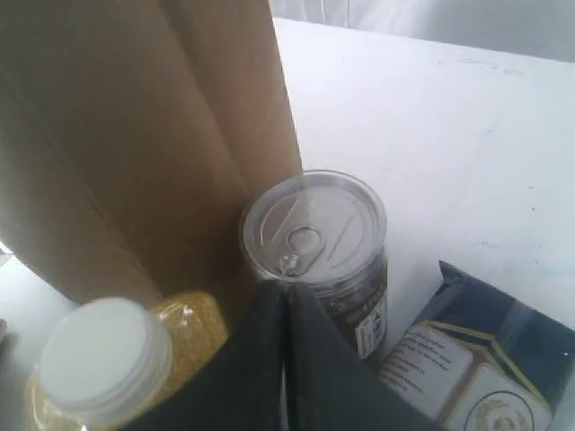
(1) Which way, left or right in the camera view, would the yellow bottle at x=116, y=358 need to slide to close the horizontal gap with the can at x=314, y=235?
Solution: Right.
(2) Once the picture is rotated 180 degrees, which would have the larger top-origin y pixel value, the can at x=314, y=235 or the yellow bottle at x=116, y=358?
Solution: The can.
(3) Suppose I rotate this shot 90° counterclockwise to make it portrait. Will the yellow bottle at x=116, y=358 sit higher or lower in the frame than the can at x=314, y=235?
Solution: Lower.
